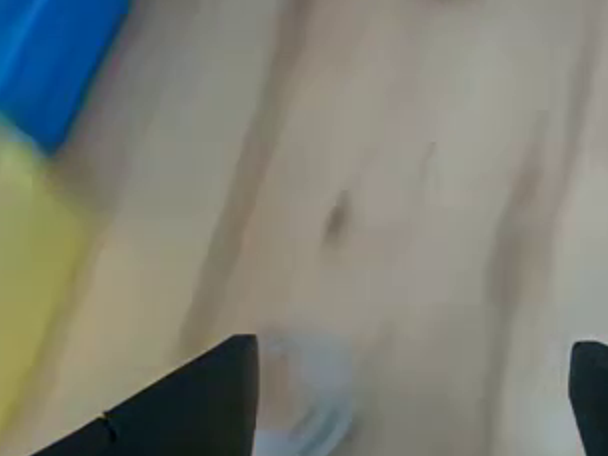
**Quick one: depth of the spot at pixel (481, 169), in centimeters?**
24.9 cm.

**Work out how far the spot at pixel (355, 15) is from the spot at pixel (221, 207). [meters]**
0.103 m.

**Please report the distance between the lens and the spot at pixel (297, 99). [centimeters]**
27.7 cm.

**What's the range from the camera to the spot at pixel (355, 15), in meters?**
0.286 m.

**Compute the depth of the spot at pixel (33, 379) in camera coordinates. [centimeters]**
25.7 cm.

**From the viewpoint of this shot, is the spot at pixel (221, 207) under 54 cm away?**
Yes.

